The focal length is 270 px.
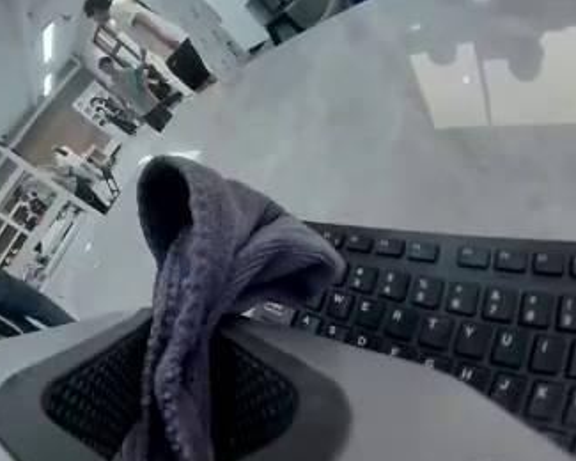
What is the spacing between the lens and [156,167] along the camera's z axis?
0.082 m

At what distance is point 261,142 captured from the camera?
1.155ft

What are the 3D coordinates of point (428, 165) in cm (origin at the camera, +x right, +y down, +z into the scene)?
(11.1, -4.5, 21.2)

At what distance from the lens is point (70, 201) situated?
5.651 feet

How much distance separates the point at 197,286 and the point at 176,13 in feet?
13.113

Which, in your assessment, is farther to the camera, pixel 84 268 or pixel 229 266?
pixel 84 268

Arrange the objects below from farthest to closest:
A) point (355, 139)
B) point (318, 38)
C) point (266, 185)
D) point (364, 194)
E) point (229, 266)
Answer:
point (318, 38) > point (266, 185) > point (355, 139) > point (364, 194) > point (229, 266)

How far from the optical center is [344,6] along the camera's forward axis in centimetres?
68.1

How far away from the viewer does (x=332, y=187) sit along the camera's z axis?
0.254 m

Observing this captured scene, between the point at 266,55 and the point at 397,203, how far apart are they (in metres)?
0.481

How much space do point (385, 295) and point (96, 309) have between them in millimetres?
411

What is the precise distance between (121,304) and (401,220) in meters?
0.351

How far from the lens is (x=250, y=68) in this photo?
1.742 feet

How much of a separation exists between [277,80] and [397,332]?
41.8 cm

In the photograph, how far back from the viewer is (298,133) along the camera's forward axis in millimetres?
321

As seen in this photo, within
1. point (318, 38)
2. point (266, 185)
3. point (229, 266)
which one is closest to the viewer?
point (229, 266)

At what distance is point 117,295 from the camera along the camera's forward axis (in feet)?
1.133

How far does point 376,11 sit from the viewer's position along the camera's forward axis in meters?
0.357

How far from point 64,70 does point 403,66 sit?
5.357m

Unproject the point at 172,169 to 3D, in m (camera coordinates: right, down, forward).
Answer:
(-0.038, -0.020, 0.084)

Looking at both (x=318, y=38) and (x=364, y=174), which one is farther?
(x=318, y=38)

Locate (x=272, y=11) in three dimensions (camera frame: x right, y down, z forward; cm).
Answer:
(1.7, -256.9, 264.0)

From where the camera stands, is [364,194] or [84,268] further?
[84,268]
